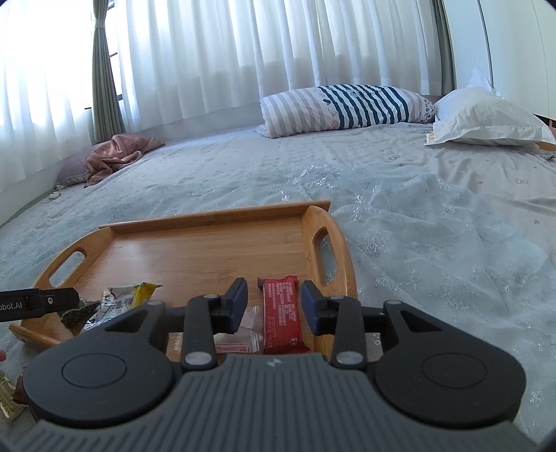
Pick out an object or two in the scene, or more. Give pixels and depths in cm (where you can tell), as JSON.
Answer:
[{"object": "bedspread", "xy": [434, 226], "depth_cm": 27.4}, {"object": "red bar", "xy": [280, 316], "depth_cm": 18.0}, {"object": "clear sachet", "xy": [240, 339]}]

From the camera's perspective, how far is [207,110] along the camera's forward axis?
1513 millimetres

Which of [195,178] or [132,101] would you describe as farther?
[132,101]

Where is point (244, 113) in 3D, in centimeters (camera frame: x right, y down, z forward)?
(-19.8, -68.2, 153.2)

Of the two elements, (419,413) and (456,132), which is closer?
(419,413)

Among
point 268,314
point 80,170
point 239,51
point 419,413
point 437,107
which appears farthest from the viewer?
point 239,51

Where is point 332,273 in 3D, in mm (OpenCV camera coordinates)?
(50, 46, 225)

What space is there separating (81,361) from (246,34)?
1.725 meters

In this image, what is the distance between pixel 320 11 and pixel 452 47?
2.870 ft

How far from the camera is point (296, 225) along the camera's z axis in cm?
33.0

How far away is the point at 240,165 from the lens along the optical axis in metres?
0.703

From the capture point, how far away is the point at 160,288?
247 millimetres

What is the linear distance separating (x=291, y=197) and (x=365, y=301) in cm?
24.7

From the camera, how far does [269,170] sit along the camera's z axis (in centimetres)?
54.1

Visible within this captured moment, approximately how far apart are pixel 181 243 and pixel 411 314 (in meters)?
0.302

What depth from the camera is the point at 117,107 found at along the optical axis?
1.387 metres

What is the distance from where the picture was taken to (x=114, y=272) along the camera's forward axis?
27.9 centimetres

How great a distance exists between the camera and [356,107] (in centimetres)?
109.5
